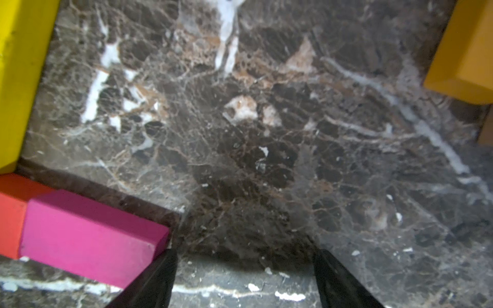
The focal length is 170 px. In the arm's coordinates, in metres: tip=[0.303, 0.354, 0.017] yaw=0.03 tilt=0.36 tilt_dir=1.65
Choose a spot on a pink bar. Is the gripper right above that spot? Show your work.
Pink bar: at (81, 236)
Where the gripper would land: (245, 254)
Offset right in the picture ≈ -0.075 m
Offset up in the picture ≈ 0.018 m
Picture right, in the arm's axes = (cos(yaw), sin(yaw)) = (cos(0.03), sin(0.03)) = (1.000, 0.030)
Picture up, in the arm's axes = (-sin(yaw), cos(yaw)) = (-0.030, 1.000)
Move = offset right · picture right + offset up · picture up = -0.075 · (1.000, 0.030) + 0.018 · (-0.030, 1.000) = (-0.076, 0.016) m
Target = tip + move = (0.303, 0.354) + (-0.076, 0.016) = (0.227, 0.370) m
Distance to move = √((-0.076)² + 0.016²) = 0.078 m
Lined up (within 0.02 m)? 0.078 ≥ 0.02, so no
